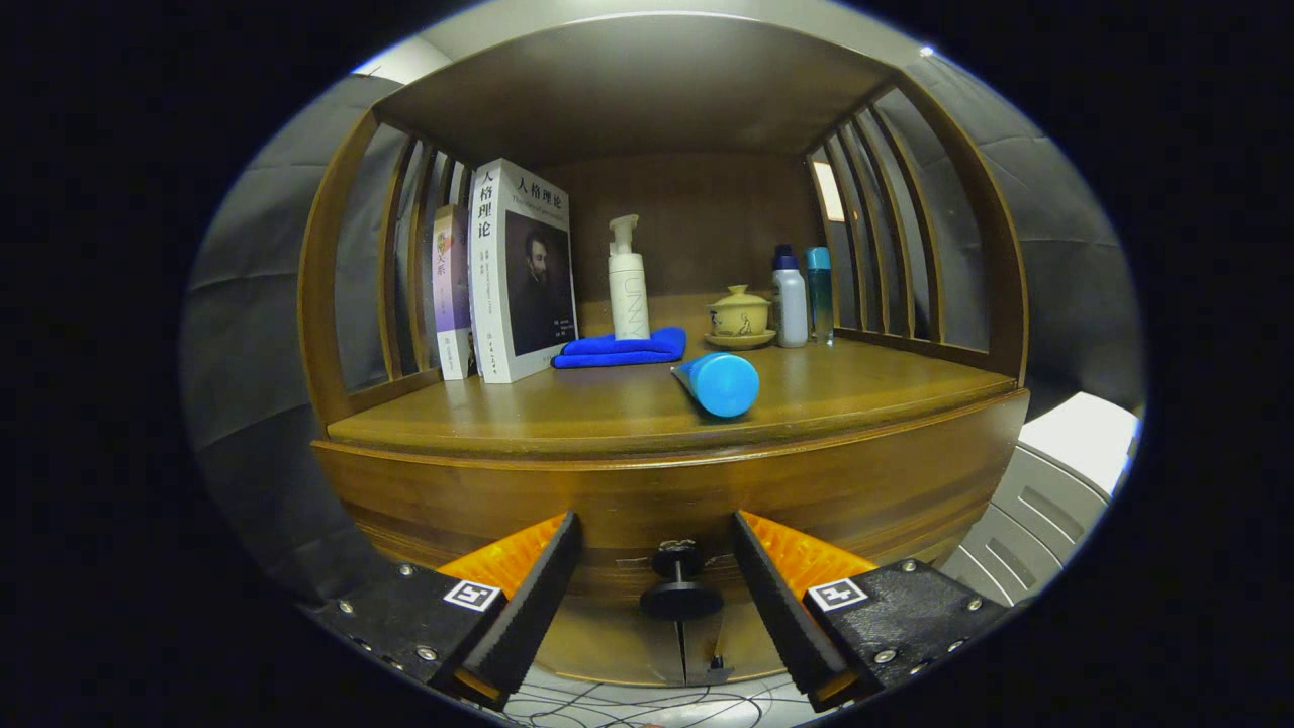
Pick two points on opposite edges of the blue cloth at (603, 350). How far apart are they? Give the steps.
Physical size ≈ 13.5 cm
Edge pixels: (558, 355), (684, 342)
Size in pixels = √((684 - 558)² + (355 - 342)²) = 127 px
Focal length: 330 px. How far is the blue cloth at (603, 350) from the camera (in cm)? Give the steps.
Depth = focal length × physical size / size in pixels = 330 × 13.5 / 127 = 35.1 cm
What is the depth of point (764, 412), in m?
0.165
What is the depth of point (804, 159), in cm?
39.4
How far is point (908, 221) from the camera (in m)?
0.225
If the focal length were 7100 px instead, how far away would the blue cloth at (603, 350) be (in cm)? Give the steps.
Depth = focal length × physical size / size in pixels = 7100 × 13.5 / 127 = 754.7 cm
